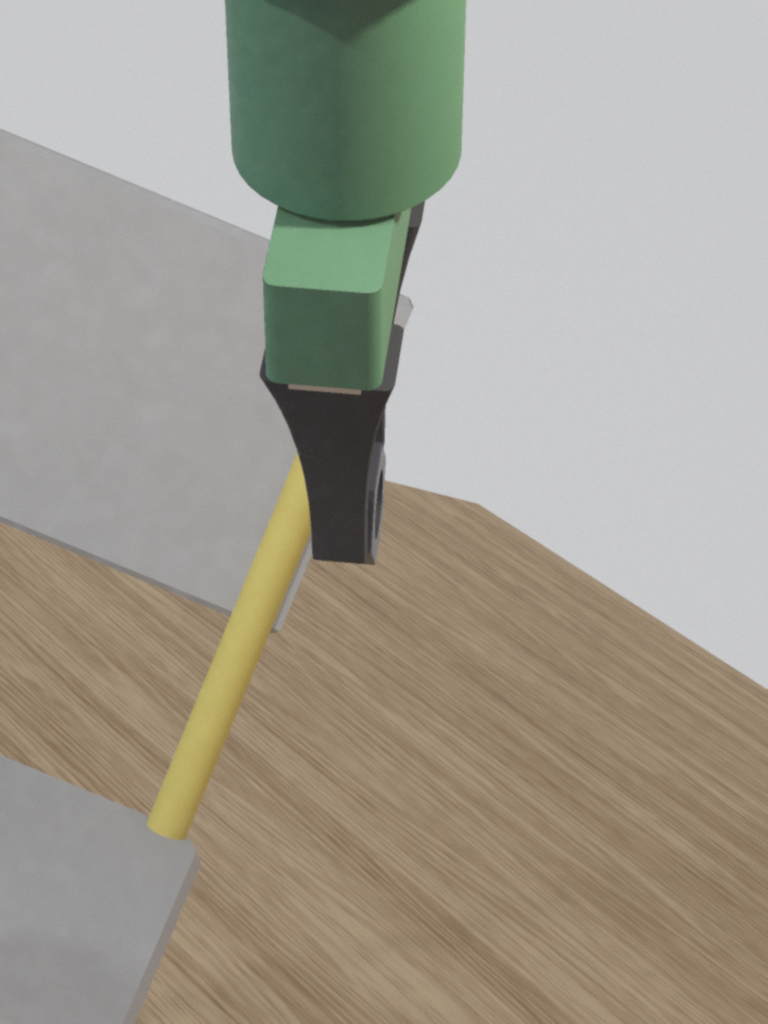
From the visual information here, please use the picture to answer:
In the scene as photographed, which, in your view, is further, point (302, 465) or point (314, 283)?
point (302, 465)

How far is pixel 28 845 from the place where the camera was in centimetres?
168.7

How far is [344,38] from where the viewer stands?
2.053 ft

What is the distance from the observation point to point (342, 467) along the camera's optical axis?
724 millimetres

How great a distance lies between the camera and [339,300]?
65.4cm

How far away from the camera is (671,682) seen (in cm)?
526.7

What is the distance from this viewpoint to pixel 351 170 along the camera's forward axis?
2.145 feet

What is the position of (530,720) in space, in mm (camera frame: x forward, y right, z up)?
(4524, 244, -347)

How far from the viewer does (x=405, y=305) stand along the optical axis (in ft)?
5.73

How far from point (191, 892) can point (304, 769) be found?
65.2 centimetres

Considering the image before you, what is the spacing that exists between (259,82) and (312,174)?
26 millimetres

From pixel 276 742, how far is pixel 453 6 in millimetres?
3211

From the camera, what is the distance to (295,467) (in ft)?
5.78

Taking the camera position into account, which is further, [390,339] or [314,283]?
[390,339]

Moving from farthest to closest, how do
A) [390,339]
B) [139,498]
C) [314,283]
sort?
[139,498] → [390,339] → [314,283]

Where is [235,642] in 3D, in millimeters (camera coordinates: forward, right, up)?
(1778, -97, -85)

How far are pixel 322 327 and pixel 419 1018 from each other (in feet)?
7.96

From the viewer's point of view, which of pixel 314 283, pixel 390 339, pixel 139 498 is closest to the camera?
pixel 314 283

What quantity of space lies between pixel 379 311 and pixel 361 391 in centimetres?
3.3

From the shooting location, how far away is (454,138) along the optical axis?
66.9 cm

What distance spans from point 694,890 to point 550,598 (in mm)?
1696

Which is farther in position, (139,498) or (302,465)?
(139,498)

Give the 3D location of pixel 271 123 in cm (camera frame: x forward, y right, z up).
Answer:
(65.1, -2.7, 9.3)
